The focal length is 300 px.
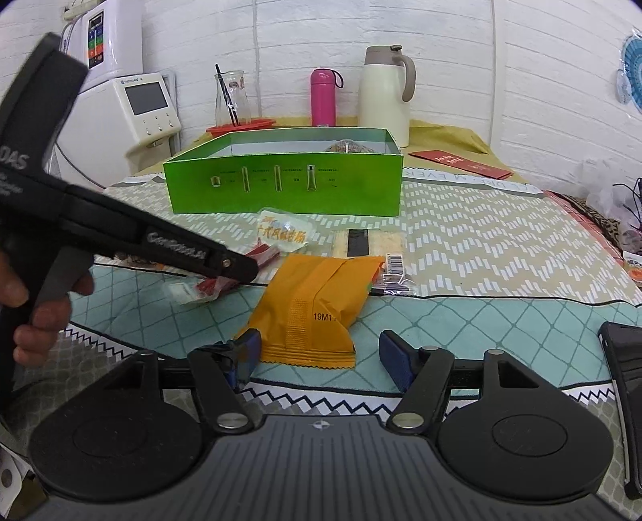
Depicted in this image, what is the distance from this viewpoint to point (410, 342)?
16.8 cm

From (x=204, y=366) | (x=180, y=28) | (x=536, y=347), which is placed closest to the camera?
(x=204, y=366)

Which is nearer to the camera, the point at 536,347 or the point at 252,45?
the point at 536,347

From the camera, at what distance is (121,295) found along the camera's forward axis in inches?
8.29

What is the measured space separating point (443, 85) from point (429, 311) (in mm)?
734

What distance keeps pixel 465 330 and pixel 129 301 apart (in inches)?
9.73

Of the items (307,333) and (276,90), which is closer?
(307,333)

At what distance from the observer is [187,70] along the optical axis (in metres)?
0.729

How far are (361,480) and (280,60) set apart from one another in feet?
2.925

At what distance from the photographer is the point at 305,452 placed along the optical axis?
4.6 cm

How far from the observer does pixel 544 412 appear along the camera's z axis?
0.047 m

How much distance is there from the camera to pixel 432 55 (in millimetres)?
618

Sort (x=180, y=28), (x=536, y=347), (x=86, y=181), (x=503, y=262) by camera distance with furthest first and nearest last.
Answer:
(x=86, y=181) > (x=180, y=28) > (x=503, y=262) > (x=536, y=347)

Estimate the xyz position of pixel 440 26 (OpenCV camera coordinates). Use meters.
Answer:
(0.314, -0.622, 0.564)

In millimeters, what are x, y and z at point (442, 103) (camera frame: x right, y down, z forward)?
(326, -427, 683)

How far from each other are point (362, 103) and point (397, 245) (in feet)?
1.831

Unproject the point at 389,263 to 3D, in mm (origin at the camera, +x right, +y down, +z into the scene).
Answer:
(50, 2, 217)

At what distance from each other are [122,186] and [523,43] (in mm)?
1074

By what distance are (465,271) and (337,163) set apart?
0.160 meters

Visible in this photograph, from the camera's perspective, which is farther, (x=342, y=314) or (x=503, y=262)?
(x=503, y=262)

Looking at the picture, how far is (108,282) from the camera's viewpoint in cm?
22.5

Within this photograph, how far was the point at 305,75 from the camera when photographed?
2.325 feet

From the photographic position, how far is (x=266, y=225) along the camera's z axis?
0.240 metres
